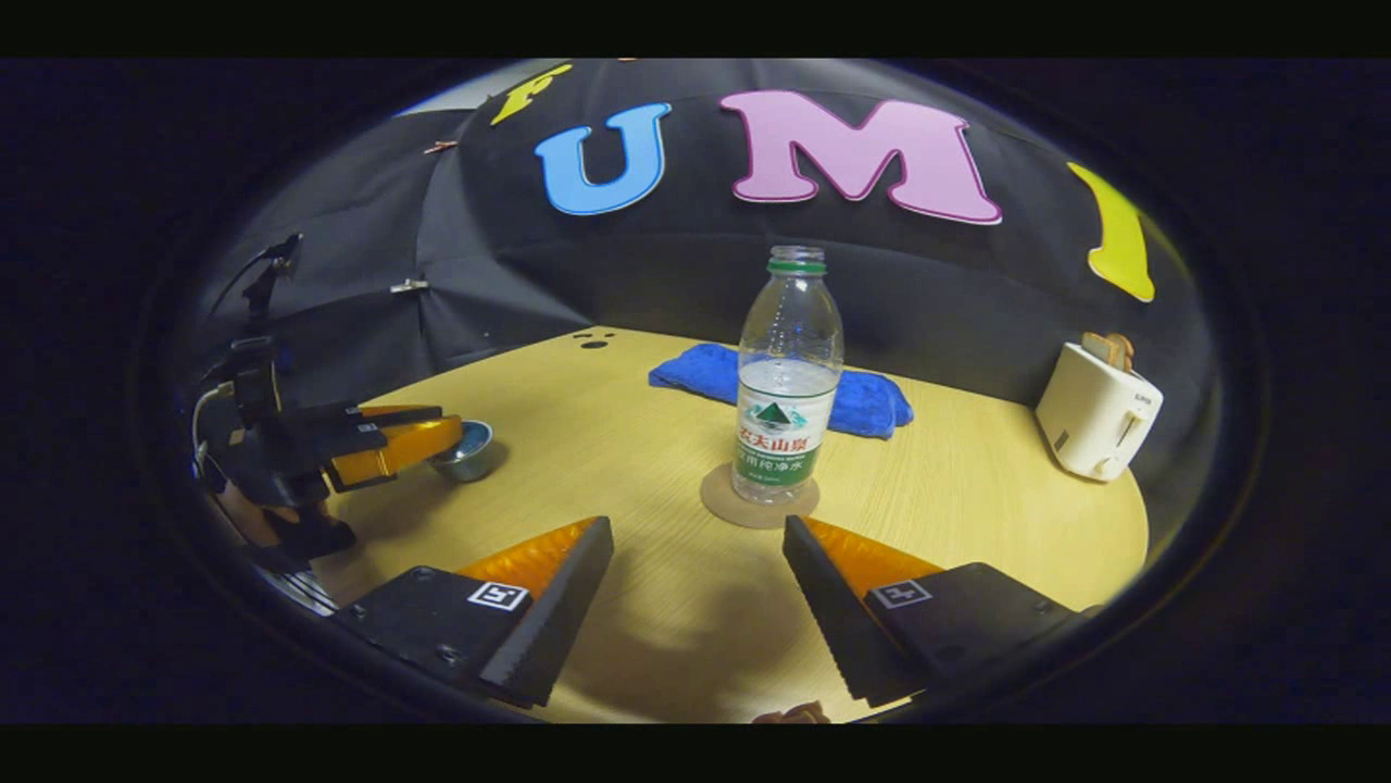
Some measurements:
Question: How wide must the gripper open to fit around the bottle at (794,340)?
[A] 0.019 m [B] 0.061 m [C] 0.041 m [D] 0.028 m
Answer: B

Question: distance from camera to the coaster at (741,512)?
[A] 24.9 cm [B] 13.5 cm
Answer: A

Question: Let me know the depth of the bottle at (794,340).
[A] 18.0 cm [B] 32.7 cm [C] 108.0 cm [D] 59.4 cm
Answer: A

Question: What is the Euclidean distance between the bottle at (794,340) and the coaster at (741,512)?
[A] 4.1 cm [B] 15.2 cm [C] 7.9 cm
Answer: B

